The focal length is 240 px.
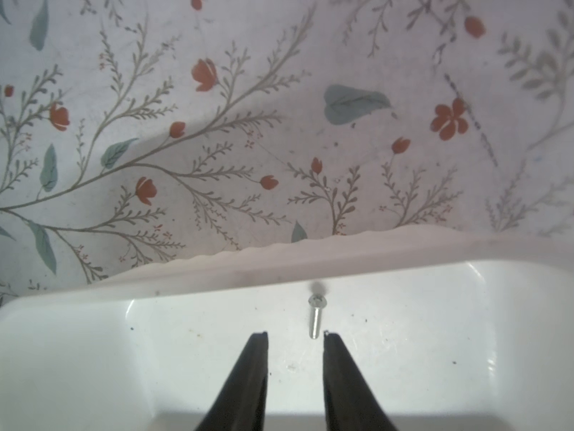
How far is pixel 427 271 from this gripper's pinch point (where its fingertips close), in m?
0.075

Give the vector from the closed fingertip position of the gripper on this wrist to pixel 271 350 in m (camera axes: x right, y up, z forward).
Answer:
(-0.013, -0.026, 0.051)

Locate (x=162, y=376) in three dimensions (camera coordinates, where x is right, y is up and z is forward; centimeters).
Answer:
(-8.5, -10.3, 17.0)

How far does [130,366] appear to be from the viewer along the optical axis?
0.553 feet

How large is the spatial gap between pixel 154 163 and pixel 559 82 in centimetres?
20.5

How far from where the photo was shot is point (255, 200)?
0.138 meters

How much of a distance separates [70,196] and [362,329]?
0.204 metres

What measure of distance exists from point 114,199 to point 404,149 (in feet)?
0.580

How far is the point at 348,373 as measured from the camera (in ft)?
0.236

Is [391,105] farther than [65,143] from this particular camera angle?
No

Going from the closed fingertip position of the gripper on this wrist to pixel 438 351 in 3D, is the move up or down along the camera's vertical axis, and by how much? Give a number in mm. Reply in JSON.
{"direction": "down", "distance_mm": 18}

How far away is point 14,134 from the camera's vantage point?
0.557ft

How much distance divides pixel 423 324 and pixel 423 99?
0.345ft

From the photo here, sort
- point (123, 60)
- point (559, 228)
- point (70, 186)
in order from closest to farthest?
point (559, 228) < point (123, 60) < point (70, 186)

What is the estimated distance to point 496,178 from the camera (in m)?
0.109

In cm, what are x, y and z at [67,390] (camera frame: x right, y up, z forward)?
(-11.9, -8.8, 13.6)

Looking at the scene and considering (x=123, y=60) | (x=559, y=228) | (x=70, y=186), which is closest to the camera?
(x=559, y=228)

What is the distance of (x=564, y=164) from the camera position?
102mm

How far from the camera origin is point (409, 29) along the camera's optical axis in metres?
0.107

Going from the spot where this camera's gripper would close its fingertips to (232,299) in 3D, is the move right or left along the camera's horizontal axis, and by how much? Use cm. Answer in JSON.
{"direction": "left", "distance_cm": 3.6}

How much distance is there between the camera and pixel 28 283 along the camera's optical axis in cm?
19.1

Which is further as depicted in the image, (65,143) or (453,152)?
(65,143)

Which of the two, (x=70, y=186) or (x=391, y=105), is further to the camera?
(x=70, y=186)

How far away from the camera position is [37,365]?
123mm

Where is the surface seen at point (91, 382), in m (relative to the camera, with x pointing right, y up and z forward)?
(-0.115, -0.092, 0.148)

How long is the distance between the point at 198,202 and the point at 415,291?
0.421ft

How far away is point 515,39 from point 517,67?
1.1cm
